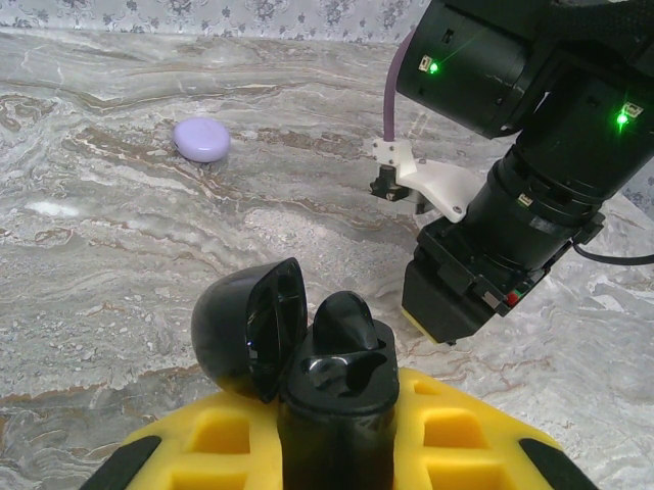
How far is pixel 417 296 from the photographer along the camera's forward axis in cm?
26.8

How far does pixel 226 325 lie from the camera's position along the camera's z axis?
0.063m

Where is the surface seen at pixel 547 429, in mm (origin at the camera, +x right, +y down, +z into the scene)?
(158, 135, 291)

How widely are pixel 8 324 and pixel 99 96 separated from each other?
238 mm

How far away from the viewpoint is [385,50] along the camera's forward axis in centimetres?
64.6

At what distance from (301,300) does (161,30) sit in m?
0.532

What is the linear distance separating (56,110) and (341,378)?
1.276 ft

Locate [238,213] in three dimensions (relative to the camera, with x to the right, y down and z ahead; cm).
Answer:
(-7.8, -2.6, 33.4)

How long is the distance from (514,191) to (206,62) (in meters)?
0.396

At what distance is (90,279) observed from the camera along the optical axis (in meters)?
0.260

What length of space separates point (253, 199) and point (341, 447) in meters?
0.305

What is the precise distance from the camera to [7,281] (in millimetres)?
244

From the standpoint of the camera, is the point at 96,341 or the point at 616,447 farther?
the point at 616,447

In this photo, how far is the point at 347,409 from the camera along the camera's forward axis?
6.0cm

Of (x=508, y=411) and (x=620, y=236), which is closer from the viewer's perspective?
(x=508, y=411)

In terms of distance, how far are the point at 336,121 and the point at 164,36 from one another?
0.758 feet

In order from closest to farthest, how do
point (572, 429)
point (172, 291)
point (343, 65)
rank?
point (172, 291)
point (572, 429)
point (343, 65)

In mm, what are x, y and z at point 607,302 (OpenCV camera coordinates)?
(282, 58, 406)

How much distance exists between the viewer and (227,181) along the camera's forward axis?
35.3cm

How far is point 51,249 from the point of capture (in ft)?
0.869

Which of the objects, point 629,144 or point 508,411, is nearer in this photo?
point 629,144

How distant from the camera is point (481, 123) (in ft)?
0.651

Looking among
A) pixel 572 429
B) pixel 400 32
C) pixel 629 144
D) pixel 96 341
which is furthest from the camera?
pixel 400 32
